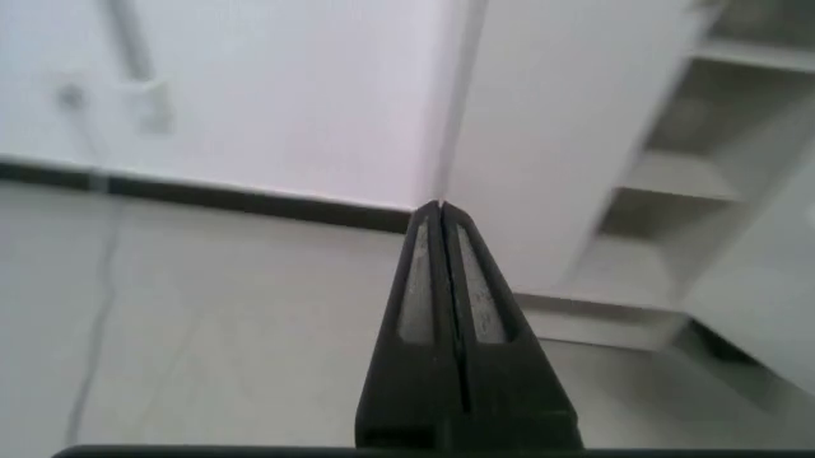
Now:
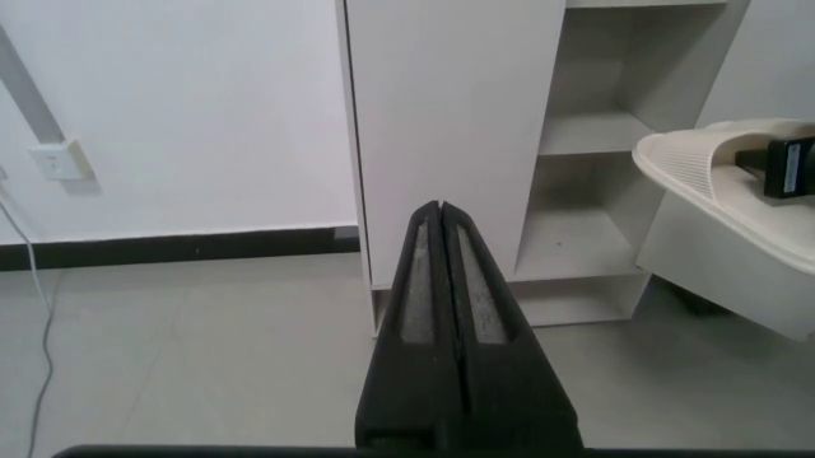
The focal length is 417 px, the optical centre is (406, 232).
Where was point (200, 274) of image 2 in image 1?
[253, 227]
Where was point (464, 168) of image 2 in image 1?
[544, 189]
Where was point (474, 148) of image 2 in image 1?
[560, 172]
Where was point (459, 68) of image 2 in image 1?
[569, 97]
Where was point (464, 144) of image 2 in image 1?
[551, 167]
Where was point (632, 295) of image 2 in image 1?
[662, 330]
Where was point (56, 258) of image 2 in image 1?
[120, 186]
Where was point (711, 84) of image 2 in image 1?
[806, 155]
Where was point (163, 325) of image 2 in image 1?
[215, 271]
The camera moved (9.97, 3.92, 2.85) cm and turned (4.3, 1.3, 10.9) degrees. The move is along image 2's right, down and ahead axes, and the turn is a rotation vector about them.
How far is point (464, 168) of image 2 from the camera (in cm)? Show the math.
In image 1: (544, 189)
Lens distortion: small
Without the rotation = (544, 189) rotated by (-4.3, -1.3, -10.9) degrees = (525, 196)
Shift in x = 525 − 464 = 61 px
Pixels from centre = 525 − 406 = 119 px
Depth = (focal length × move right − pixels from centre × move ahead) ÷ shift = (417 × 9.97 − 119 × 2.85) ÷ 61 = (4157.49 − 339.15) ÷ 61 = 3818.34 ÷ 61 = 62.6 cm
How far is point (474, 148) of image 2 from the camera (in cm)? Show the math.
In image 1: (560, 172)
Lens distortion: small
Without the rotation = (560, 172) rotated by (-4.3, -1.3, -10.9) degrees = (537, 177)
Shift in x = 537 − 474 = 63 px
Pixels from centre = 537 − 406 = 131 px
Depth = (focal length × move right − pixels from centre × move ahead) ÷ shift = (417 × 9.97 − 131 × 2.85) ÷ 63 = (4157.49 − 373.35) ÷ 63 = 3784.14 ÷ 63 = 60.1 cm
